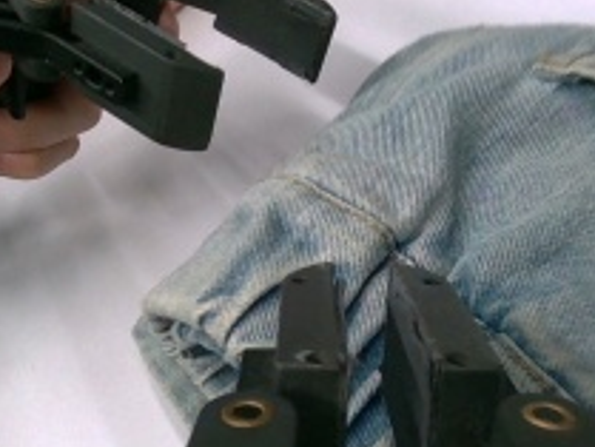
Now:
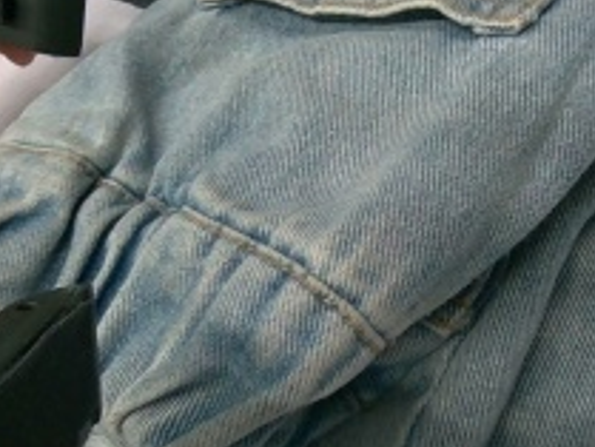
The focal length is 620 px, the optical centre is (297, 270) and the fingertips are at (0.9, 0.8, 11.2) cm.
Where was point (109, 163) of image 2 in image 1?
[408, 237]
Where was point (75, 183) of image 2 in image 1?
[374, 256]
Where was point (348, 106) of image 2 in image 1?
out of view
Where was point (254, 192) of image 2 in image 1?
[592, 347]
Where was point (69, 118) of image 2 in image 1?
[374, 171]
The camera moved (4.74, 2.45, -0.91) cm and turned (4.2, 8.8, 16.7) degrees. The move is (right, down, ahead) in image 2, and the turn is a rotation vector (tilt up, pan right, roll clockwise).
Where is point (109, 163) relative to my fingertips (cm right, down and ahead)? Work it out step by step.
Match in image 1: (408, 237)
Lens distortion: small
Without the rotation = (408, 237) rotated by (-4.2, -8.8, -16.7) degrees = (305, 266)
Shift in x = 305 - 109 = 196 px
Pixels from centre = 305 - 297 = 8 px
Depth = (focal length * move right - pixels from centre * move ahead) / shift = (620 * 4.74 - 8 * (-0.91)) / 196 = (2938.8 - (-7.28)) / 196 = 2946.08 / 196 = 15.0 cm
Right of the camera = (x - centre x) * depth / focal length = (109 - 297) * 15.0 / 620 = -4.5 cm
Down from the camera = (y - centre y) * depth / focal length = (163 - 270) * 15.0 / 620 = -2.6 cm
From the fingertips = (right, down, depth) - fingertips = (-4.5, -2.6, 15.0) - (0.9, 0.8, 11.2) = (-5.4, -3.4, 3.8) cm
Between the fingers? no
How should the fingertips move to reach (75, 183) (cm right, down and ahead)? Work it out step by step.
Match in image 1: (374, 256)
Lens distortion: small
Without the rotation = (374, 256) rotated by (-4.2, -8.8, -16.7) degrees = (279, 293)
Shift in x = 279 - 75 = 204 px
Pixels from centre = 279 - 297 = -18 px
Depth = (focal length * move right - pixels from centre * move ahead) / shift = (620 * 4.74 - (-18) * (-0.91)) / 204 = (2938.8 - 16.38) / 204 = 2922.42 / 204 = 14.3 cm
Right of the camera = (x - centre x) * depth / focal length = (75 - 297) * 14.3 / 620 = -5.1 cm
Down from the camera = (y - centre y) * depth / focal length = (183 - 270) * 14.3 / 620 = -2.0 cm
From the fingertips = (right, down, depth) - fingertips = (-5.1, -2.0, 14.3) - (0.9, 0.8, 11.2) = (-6.0, -2.8, 3.1) cm
Between the fingers? no
